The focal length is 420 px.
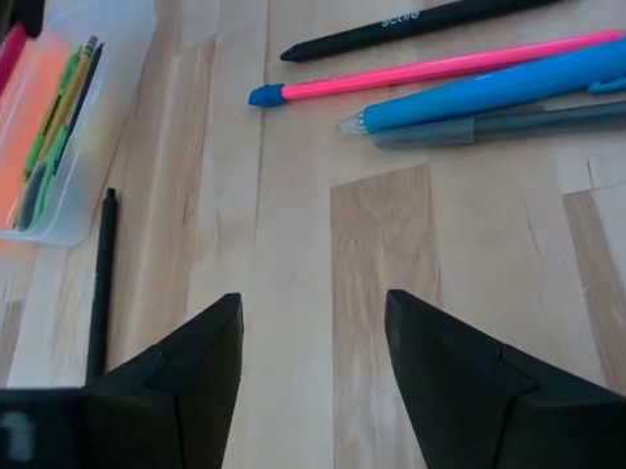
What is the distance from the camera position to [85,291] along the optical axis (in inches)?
10.83

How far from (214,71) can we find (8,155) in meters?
0.223

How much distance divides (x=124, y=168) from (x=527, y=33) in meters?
0.258

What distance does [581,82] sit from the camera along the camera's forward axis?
15.7 cm

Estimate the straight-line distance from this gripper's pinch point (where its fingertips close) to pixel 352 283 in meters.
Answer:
0.074

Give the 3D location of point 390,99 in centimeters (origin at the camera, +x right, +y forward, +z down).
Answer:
(3.6, 20.4, -6.4)

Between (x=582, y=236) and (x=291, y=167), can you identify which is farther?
(x=291, y=167)

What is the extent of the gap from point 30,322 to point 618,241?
1.153 feet

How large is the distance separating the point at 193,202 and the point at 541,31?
190mm

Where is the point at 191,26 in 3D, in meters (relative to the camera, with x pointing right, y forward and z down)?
(-0.094, 0.316, -0.159)

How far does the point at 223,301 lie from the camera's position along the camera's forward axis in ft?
0.318

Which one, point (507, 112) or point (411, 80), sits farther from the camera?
point (411, 80)

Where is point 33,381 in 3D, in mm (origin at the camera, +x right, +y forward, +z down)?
(-192, 272, 101)

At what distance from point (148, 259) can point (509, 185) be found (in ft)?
0.654

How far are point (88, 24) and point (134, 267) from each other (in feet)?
0.854

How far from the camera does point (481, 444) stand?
0.222 ft

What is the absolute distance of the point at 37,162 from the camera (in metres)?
0.348

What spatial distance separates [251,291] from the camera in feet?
0.679

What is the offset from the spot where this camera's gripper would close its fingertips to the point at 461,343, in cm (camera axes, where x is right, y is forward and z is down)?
(2.5, -3.3, -0.1)

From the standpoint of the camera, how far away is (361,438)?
6.29 inches

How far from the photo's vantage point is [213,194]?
243mm

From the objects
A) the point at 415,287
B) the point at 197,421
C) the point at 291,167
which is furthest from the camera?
the point at 291,167

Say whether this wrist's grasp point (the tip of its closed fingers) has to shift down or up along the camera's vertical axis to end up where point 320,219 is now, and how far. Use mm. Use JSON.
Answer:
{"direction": "up", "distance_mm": 27}

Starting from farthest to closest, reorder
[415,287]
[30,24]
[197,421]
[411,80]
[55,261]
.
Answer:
1. [55,261]
2. [30,24]
3. [411,80]
4. [415,287]
5. [197,421]

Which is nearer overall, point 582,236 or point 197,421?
point 197,421

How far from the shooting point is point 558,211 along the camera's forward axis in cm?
15.4

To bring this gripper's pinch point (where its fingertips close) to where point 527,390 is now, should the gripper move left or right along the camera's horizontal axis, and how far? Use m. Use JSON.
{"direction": "right", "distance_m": 0.029}
